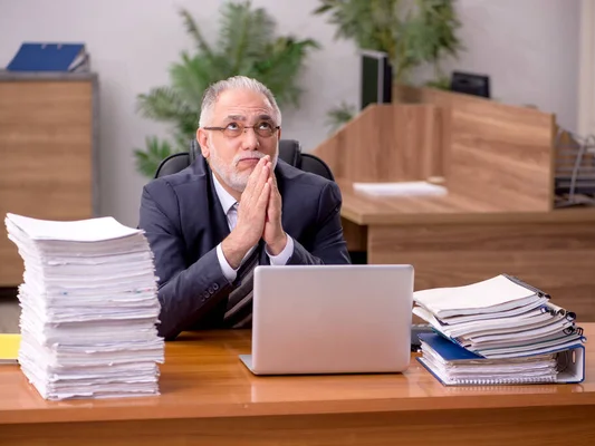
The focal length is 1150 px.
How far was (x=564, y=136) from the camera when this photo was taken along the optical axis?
511 cm

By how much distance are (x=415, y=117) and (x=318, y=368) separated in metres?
3.35

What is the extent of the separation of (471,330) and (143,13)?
5.11 metres

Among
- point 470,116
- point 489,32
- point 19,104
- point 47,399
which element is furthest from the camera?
point 489,32

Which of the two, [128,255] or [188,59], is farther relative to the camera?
[188,59]

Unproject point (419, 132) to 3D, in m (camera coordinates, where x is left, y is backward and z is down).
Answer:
(-0.58, -5.51, -0.43)

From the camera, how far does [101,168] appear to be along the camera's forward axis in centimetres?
705

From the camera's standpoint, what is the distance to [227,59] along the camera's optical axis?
6.72 meters

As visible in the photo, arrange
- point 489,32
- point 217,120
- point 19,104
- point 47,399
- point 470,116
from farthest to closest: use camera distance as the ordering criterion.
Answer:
point 489,32
point 19,104
point 470,116
point 217,120
point 47,399

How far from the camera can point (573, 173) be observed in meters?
4.55

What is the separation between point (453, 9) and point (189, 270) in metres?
4.99

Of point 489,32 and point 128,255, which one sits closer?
point 128,255

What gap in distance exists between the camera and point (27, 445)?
2.08 meters

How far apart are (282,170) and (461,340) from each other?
0.96 metres

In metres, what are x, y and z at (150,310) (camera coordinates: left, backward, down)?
(0.27, -2.15, 0.16)

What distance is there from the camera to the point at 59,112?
622 centimetres

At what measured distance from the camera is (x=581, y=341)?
230cm

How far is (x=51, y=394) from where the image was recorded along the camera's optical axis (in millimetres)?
2096

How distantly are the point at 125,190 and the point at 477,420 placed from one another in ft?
16.8

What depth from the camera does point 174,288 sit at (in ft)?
8.56

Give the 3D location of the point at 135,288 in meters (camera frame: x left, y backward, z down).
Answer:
(0.30, -2.15, 0.12)

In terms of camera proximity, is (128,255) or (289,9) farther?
(289,9)

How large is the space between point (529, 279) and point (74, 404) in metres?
2.79
